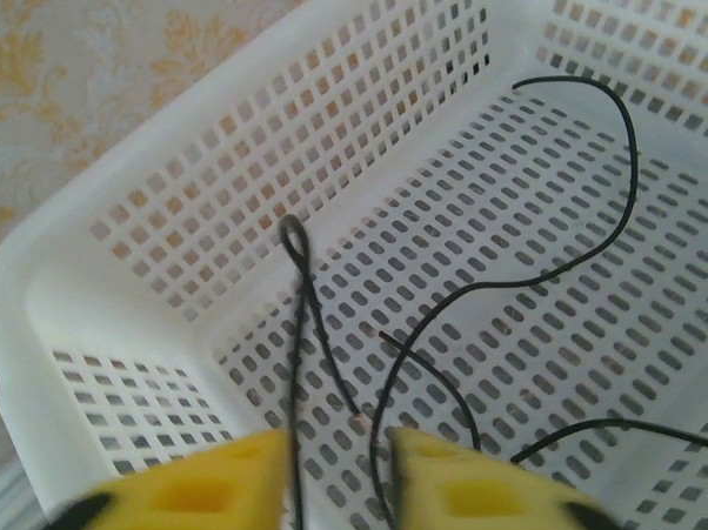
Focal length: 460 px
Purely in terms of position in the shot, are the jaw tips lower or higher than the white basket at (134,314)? lower
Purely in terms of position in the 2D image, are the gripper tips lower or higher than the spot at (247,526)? higher
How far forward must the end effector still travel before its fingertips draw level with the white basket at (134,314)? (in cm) approximately 11.8 centimetres
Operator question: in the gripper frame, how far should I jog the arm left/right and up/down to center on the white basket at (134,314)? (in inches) left by 3.7 inches, then down by 1.4 inches
